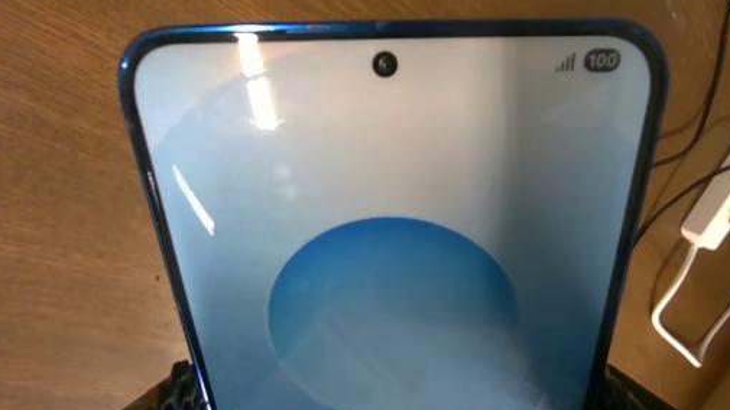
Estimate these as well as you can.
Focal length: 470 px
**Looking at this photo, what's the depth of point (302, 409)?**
89 mm

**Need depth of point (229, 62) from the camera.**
68 mm

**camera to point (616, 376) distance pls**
79 mm

